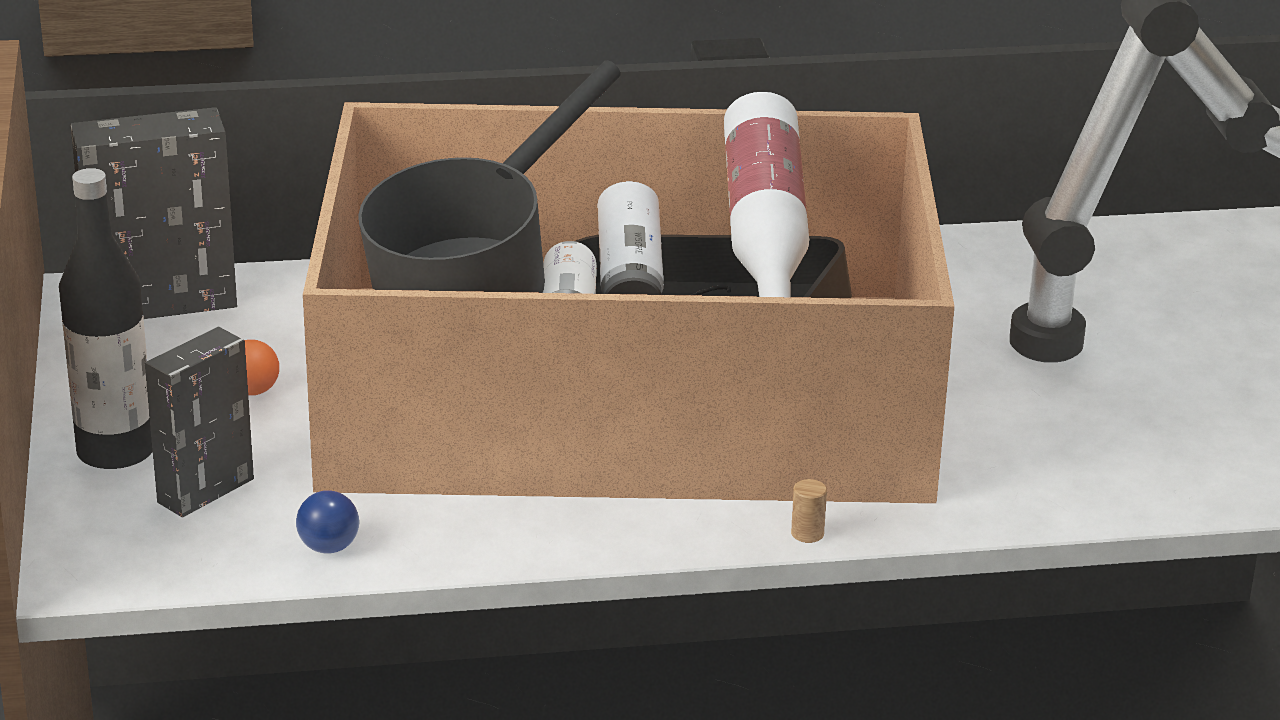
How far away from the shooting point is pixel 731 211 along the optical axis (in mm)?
2695

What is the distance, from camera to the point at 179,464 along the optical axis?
254.8 centimetres

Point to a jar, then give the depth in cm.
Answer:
(630,240), 270.0 cm

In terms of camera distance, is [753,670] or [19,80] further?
[753,670]

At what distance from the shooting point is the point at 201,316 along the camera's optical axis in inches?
114.09

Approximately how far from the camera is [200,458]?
256.7cm

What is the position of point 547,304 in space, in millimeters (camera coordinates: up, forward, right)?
(51, 2510, -85)

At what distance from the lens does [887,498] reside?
8.599ft

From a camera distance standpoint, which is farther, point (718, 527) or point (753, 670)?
point (753, 670)

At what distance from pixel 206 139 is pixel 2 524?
0.57 m

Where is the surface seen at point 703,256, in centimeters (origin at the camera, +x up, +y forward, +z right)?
(10.9, 286.0, 6.7)

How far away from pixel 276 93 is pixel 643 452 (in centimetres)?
72.8

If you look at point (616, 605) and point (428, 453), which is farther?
point (616, 605)

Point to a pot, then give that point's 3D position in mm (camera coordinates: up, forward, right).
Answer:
(468,214), at (143, 2675, -168)

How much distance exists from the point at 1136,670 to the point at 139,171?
4.861 ft

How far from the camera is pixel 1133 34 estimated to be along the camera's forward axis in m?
2.69

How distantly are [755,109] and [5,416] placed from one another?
0.81 m

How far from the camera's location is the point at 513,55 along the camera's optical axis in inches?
199.13

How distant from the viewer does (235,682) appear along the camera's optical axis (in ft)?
11.35
